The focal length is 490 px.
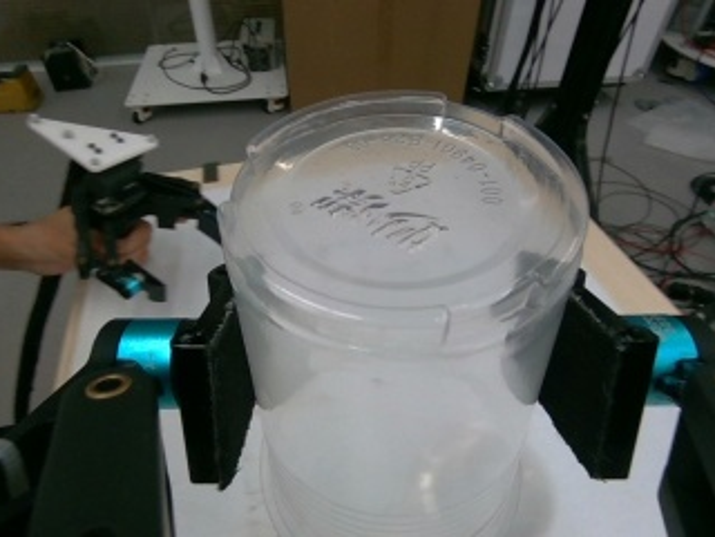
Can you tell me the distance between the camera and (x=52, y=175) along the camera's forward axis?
170.9cm

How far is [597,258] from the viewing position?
21.72 inches

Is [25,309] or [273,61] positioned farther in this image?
[273,61]

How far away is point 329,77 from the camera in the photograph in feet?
6.421

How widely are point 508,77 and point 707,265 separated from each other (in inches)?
42.17

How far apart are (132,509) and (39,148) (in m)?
2.221

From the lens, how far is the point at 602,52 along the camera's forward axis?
1.280 metres

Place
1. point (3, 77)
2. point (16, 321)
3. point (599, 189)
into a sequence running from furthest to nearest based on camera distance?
point (3, 77), point (599, 189), point (16, 321)

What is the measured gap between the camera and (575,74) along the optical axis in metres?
1.340

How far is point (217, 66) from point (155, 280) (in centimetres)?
203.0

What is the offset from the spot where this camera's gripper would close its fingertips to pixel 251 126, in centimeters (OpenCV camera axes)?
(-44.0, -59.0, 185.9)

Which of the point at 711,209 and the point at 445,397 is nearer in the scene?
the point at 445,397

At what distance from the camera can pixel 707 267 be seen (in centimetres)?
147.2

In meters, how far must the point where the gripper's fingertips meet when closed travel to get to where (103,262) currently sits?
0.338

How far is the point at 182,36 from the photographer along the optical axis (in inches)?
96.85

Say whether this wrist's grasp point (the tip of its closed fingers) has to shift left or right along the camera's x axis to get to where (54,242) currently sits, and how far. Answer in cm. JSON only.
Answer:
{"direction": "left", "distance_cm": 27.3}

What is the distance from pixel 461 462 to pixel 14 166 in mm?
2143

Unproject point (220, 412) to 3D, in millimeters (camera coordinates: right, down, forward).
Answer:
(-23, 25, 82)

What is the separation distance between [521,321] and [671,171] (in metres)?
2.133

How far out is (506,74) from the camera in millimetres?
2064

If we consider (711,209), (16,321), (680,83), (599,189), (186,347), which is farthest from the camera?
(680,83)

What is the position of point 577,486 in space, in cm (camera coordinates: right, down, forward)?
(15.6, 15.5, 34.9)

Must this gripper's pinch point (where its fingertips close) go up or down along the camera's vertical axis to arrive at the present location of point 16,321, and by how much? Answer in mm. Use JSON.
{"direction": "down", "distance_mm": 129}

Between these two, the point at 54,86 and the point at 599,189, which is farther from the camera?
the point at 54,86

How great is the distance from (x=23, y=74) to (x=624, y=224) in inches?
96.46

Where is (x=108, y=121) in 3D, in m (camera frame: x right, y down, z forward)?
(-1.051, -0.617, 1.995)

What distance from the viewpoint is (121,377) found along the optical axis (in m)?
0.070
